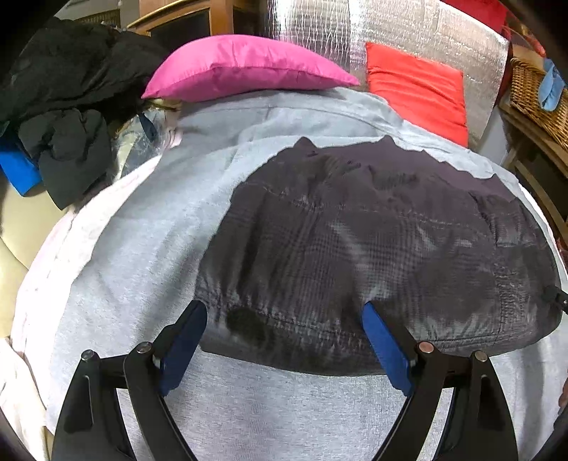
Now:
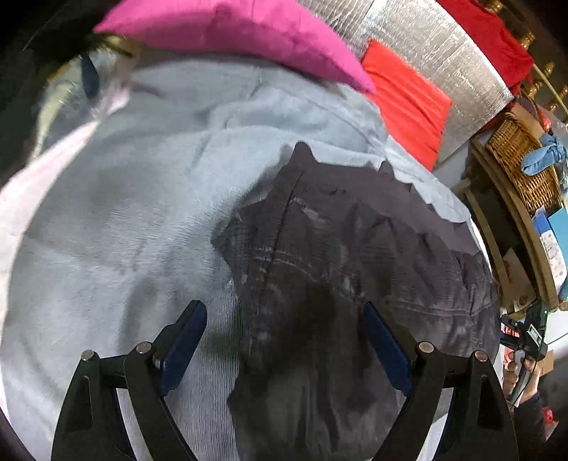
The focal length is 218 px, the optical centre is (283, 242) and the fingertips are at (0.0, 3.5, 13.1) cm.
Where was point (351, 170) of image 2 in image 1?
[350, 147]
